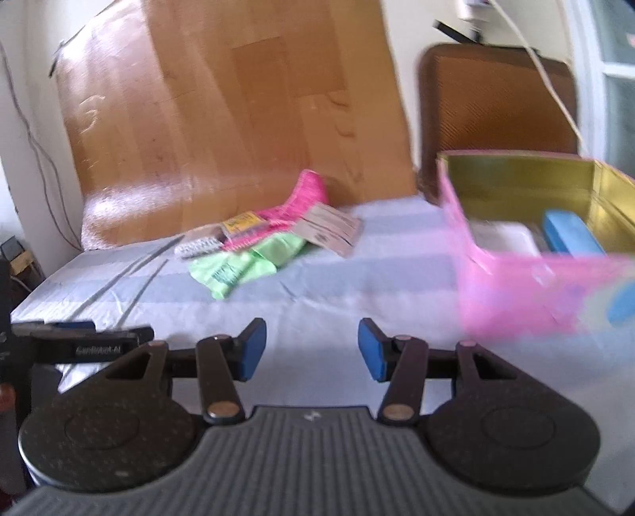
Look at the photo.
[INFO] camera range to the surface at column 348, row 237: 36.1 centimetres.
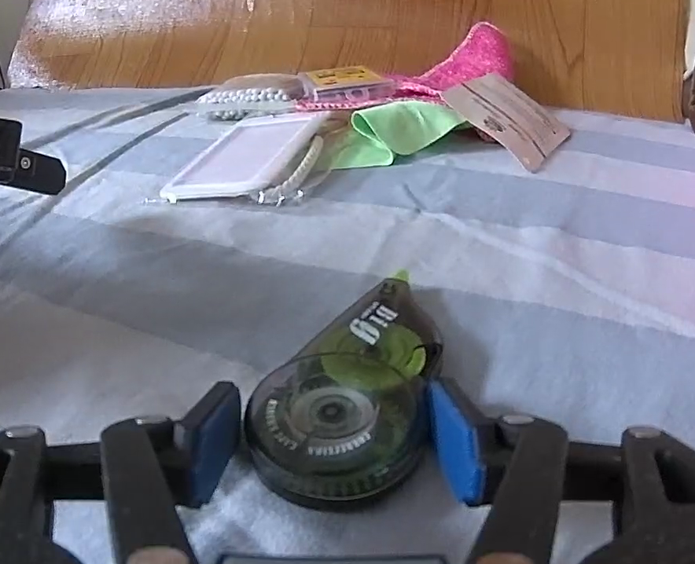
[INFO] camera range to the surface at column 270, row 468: 12.5 centimetres.
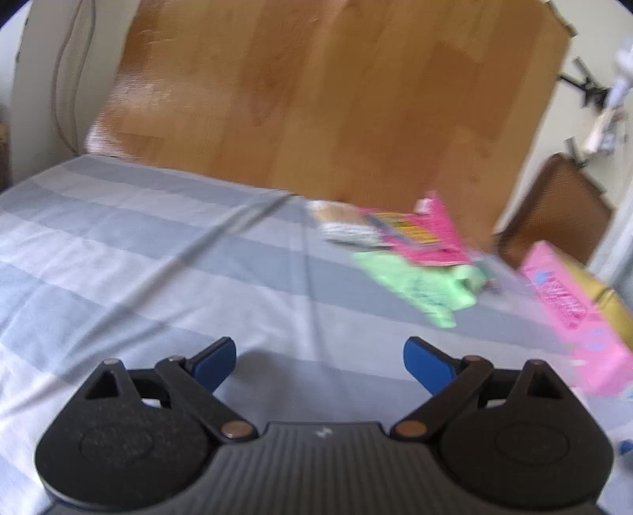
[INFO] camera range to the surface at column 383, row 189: 47.3 centimetres.
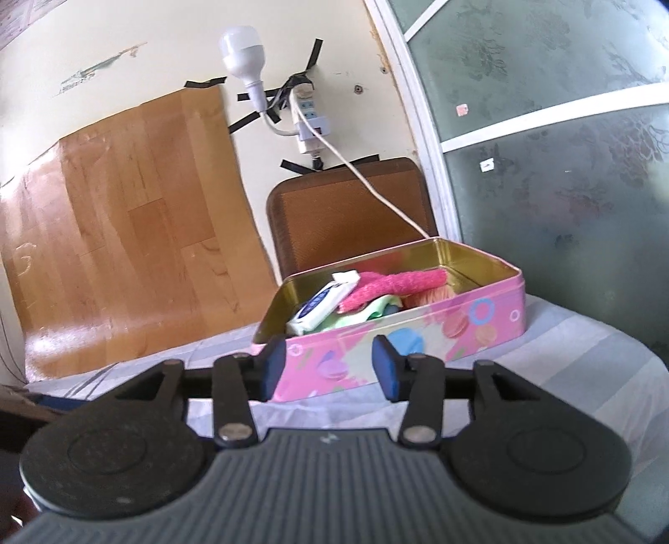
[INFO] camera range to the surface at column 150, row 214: 60.1 centimetres.
